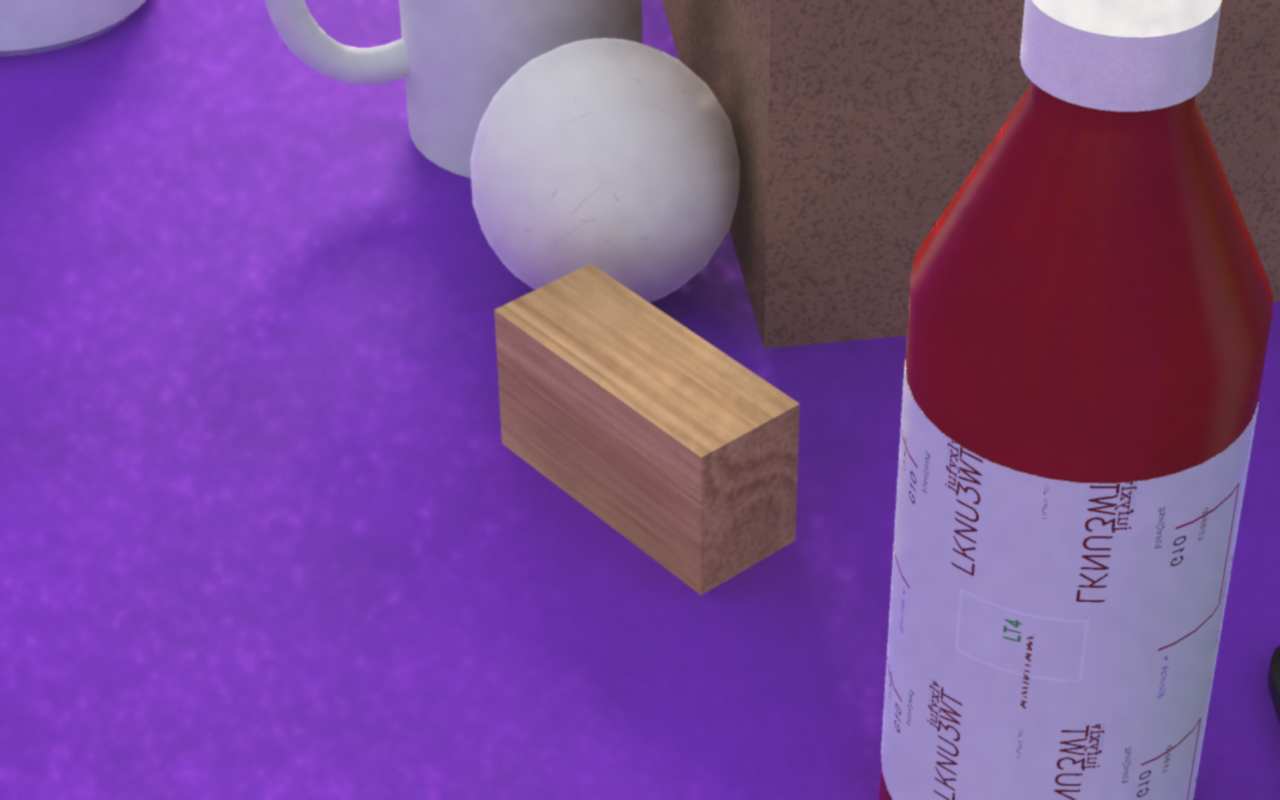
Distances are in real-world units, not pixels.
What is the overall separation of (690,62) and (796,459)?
0.638 ft

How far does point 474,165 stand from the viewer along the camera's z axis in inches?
25.02

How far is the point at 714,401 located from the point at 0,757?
0.17 meters

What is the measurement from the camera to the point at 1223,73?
61.3 centimetres

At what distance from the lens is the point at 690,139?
0.62 m

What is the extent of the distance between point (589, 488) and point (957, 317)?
0.591 ft

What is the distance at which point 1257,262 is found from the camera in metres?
0.43

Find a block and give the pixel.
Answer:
(648,426)

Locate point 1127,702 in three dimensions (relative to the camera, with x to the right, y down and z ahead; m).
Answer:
(0.086, 0.053, 0.458)

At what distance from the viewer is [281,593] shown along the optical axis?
57.4cm

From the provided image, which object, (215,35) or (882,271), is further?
(215,35)

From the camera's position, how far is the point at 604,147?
0.61 meters

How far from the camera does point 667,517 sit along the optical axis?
0.57 metres

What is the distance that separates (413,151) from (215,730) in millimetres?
226

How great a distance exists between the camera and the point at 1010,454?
428mm

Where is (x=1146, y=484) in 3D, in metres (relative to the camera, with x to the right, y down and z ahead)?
(0.083, 0.014, 0.428)

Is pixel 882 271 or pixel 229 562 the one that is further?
pixel 882 271

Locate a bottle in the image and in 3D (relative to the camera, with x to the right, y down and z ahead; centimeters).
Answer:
[1075, 429], at (7.0, 0.5, 42.1)

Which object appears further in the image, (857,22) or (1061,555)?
(857,22)
